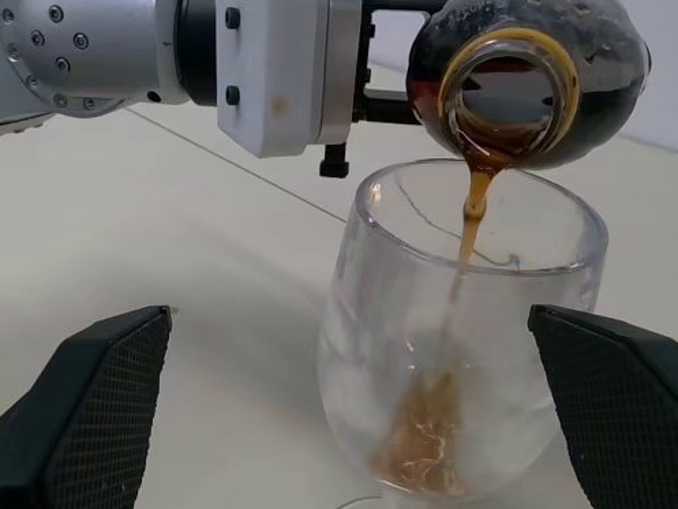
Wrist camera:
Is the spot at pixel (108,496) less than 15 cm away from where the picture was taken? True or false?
true
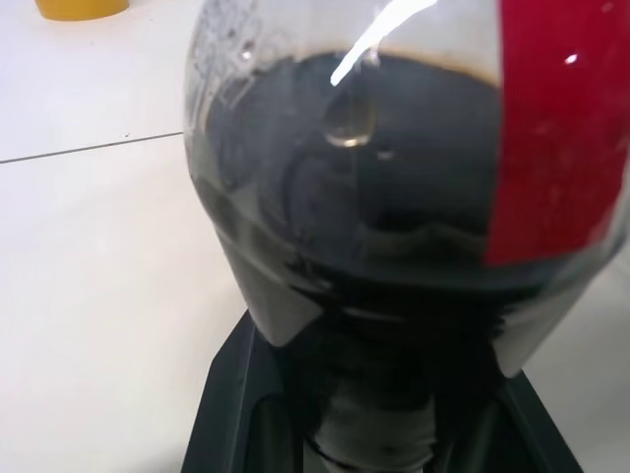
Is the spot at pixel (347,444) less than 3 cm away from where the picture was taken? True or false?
false
